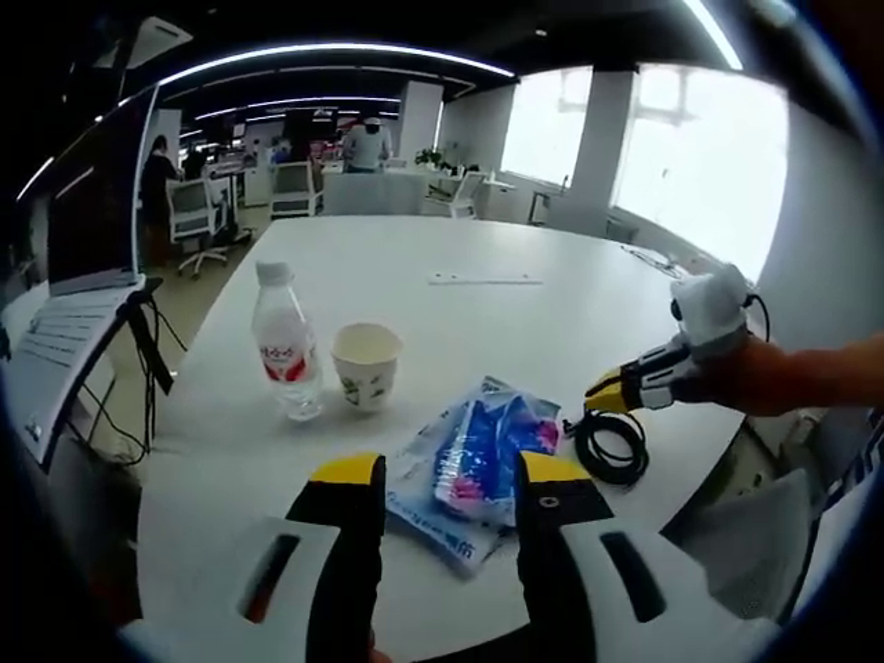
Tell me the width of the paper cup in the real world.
Around 61 mm.
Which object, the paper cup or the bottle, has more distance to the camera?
The paper cup.
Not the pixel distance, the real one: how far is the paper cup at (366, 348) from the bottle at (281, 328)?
Around 106 mm.
